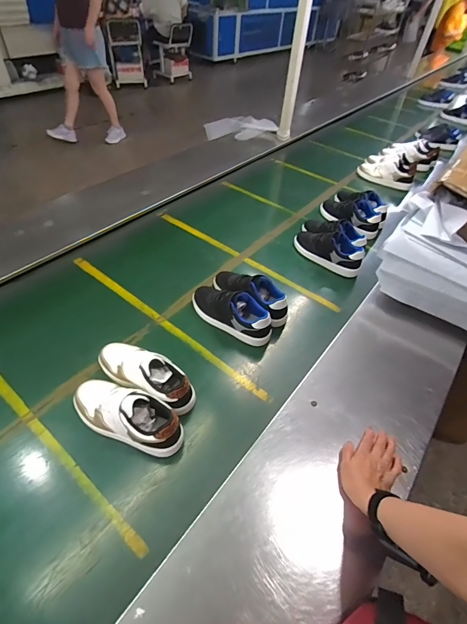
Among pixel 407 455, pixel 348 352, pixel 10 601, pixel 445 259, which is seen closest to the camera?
pixel 10 601

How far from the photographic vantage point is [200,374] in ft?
2.52

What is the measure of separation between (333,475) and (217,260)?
27.04 inches

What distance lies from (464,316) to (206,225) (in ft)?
3.58

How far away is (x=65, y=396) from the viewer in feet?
2.35

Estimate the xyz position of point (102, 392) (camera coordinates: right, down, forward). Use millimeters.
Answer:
(-260, 159, 658)

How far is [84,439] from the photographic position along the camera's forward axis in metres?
0.71

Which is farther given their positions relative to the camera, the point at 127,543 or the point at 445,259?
the point at 445,259

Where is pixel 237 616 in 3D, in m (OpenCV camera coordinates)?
(0.005, 0.426, 0.464)

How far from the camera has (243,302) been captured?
2.714ft

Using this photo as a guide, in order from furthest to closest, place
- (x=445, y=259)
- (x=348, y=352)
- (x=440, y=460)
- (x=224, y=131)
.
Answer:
(x=224, y=131)
(x=440, y=460)
(x=348, y=352)
(x=445, y=259)

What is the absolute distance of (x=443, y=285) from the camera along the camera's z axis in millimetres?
812

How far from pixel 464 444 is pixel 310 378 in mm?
1094

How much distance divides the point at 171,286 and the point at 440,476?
1.24 metres

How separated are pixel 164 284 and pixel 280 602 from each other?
2.629ft

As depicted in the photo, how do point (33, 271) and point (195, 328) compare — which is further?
point (33, 271)

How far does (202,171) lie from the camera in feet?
6.25

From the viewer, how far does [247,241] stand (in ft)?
4.90

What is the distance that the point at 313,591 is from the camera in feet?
1.59

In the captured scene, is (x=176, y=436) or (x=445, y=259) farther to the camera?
(x=445, y=259)

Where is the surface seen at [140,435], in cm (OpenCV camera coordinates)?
(-16.9, 22.2, 59.9)

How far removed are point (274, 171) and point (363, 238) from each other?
1.00 meters

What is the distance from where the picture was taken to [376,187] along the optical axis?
1.58 meters
